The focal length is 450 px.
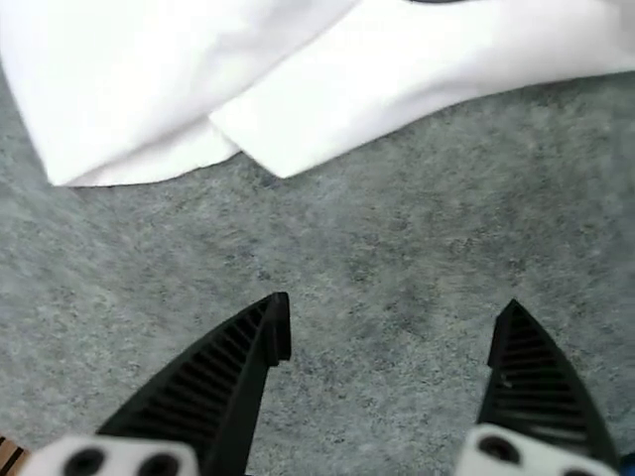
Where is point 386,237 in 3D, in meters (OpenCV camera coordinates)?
(0.027, 0.001, 0.153)

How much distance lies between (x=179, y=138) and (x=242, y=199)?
0.098 feet

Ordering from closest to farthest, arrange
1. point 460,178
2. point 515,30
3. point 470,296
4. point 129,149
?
point 515,30
point 129,149
point 460,178
point 470,296

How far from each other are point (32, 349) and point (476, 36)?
0.19m

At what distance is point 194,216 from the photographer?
0.15 m

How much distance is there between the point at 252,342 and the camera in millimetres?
110

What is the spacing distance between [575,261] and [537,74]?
8.0cm

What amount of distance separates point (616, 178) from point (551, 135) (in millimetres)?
29

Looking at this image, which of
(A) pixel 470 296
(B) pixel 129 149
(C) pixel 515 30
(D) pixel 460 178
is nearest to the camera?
(C) pixel 515 30

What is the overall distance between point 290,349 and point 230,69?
0.245ft

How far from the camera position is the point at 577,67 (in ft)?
0.35

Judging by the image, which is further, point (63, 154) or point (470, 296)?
point (470, 296)

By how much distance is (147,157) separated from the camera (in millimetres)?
130

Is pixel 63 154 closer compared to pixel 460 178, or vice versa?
pixel 63 154

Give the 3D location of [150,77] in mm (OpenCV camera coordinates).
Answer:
(-37, -37, 107)

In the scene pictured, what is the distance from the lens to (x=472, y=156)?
0.14 m

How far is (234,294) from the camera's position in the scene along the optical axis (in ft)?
0.54

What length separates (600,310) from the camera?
17.1 cm

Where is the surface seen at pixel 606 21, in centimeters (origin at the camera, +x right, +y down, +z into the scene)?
(6.7, -4.7, 9.9)

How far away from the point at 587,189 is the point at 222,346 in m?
0.12

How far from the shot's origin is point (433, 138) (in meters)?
0.14

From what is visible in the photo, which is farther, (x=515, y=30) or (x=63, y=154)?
(x=63, y=154)

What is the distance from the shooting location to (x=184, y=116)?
114 mm
